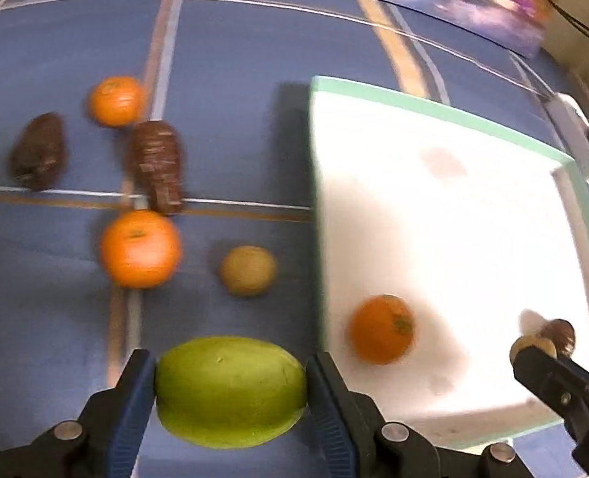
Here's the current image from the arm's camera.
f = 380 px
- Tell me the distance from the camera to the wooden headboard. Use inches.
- no wooden headboard in view
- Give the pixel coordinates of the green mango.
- (230, 392)
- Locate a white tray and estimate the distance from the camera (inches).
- (455, 220), 10.1 inches
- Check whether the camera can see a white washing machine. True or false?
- false
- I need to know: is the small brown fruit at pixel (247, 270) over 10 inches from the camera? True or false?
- false
